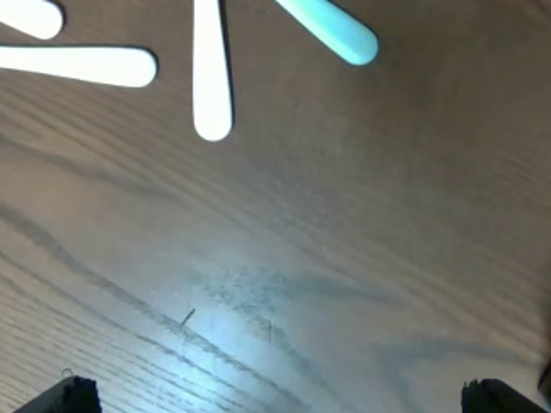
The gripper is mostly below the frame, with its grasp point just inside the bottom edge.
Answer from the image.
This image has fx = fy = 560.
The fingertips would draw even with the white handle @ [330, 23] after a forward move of 27 cm.
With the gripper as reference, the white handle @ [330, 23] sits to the right.
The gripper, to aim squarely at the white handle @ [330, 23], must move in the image up.
